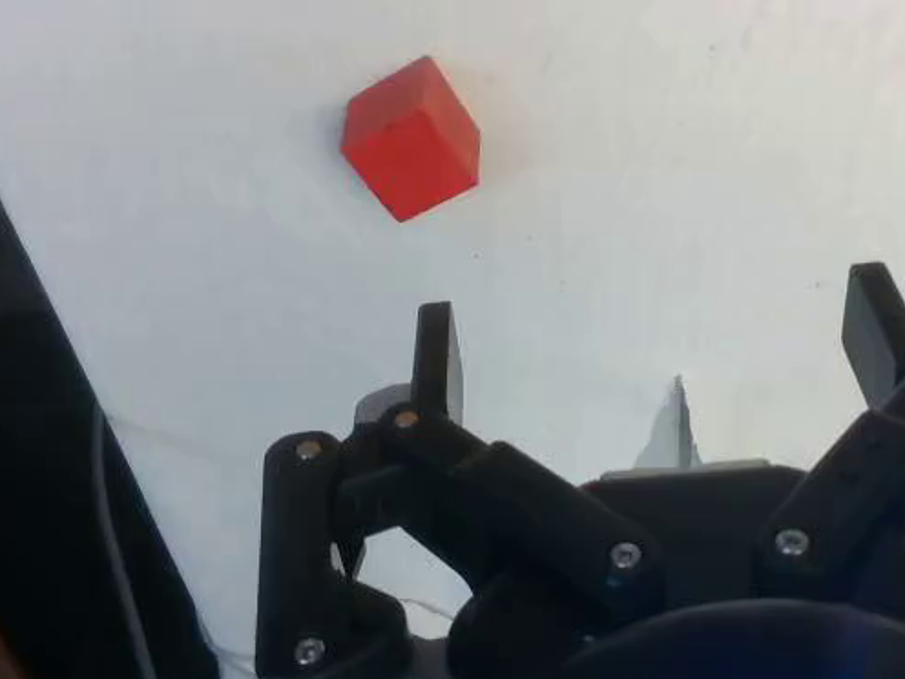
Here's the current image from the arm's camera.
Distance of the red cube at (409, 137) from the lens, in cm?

53.0

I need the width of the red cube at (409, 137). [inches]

2.6

